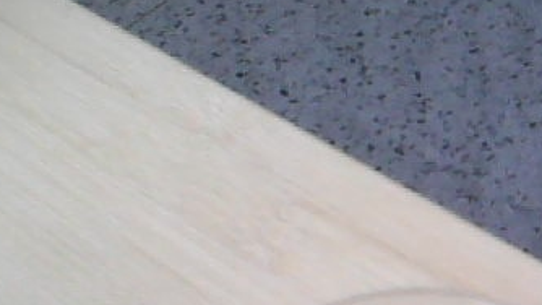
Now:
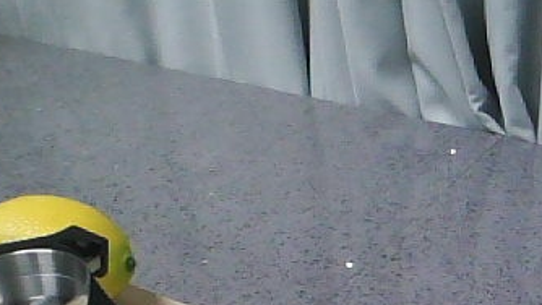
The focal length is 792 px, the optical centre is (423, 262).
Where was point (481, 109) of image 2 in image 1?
out of view
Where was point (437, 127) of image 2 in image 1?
out of view
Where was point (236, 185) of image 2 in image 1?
out of view
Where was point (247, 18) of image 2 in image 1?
out of view
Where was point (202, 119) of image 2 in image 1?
out of view
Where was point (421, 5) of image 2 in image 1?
out of view
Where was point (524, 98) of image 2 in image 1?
out of view
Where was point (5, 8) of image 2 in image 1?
out of view
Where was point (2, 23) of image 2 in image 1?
out of view
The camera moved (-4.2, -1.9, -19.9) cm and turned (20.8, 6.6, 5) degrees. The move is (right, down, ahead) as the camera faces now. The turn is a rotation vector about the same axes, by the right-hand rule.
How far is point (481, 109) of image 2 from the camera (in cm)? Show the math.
Same point in image 1: out of view, so can't triangulate
Depth by eye ≈ 67.1 cm
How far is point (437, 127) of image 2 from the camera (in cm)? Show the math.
Same point in image 1: out of view, so can't triangulate
Depth by eye ≈ 69.3 cm
